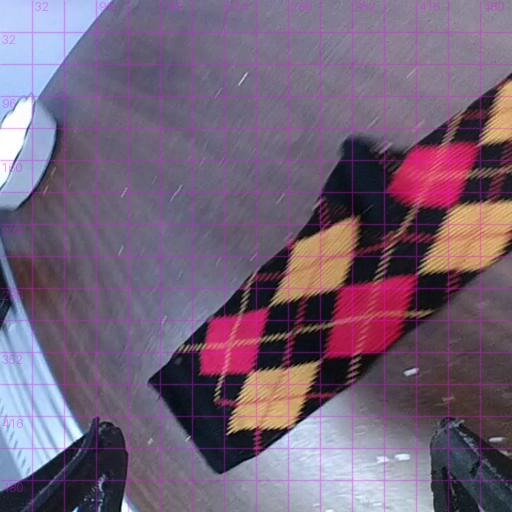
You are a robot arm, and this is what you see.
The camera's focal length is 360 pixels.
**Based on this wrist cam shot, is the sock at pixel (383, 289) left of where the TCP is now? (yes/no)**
No

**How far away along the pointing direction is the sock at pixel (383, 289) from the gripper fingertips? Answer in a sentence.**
Ignoring sideways offset, the sock at pixel (383, 289) is ahead of the fingertips along the approach axis by 7.9 cm.

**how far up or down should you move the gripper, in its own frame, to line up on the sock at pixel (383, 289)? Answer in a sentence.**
The gripper's vertical error to the sock at pixel (383, 289), expressed in its own frame, is 0.7 cm up.

